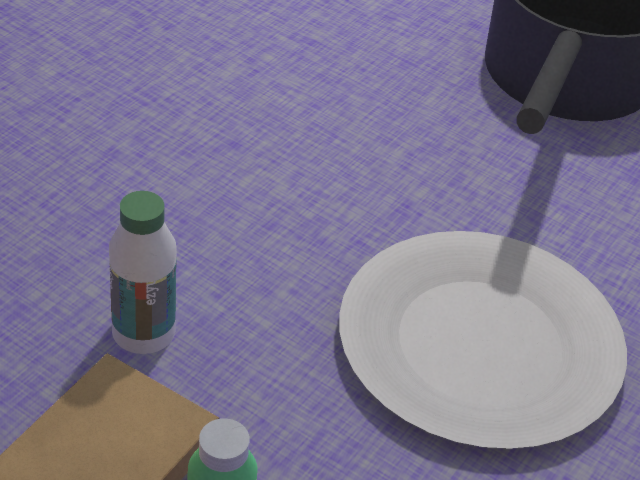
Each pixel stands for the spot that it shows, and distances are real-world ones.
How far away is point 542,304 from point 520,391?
0.091 m

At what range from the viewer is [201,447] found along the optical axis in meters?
0.781

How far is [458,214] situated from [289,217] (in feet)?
0.465

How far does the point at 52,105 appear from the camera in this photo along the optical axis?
1.153 metres

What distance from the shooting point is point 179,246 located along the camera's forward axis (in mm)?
1040

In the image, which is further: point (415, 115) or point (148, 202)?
point (415, 115)

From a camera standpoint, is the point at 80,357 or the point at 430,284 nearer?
the point at 80,357

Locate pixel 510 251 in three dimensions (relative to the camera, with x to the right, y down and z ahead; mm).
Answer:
(152, 9, 1049)

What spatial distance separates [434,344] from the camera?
3.225 feet

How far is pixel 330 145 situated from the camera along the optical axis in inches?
45.10

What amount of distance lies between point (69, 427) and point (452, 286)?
32.3 centimetres

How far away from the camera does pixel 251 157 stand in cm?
112.5

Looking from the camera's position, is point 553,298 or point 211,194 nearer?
point 553,298

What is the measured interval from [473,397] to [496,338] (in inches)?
2.47

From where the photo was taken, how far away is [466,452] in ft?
3.013

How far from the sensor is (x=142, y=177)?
3.593ft

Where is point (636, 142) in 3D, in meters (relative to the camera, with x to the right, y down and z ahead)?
(0.285, -0.088, 1.184)
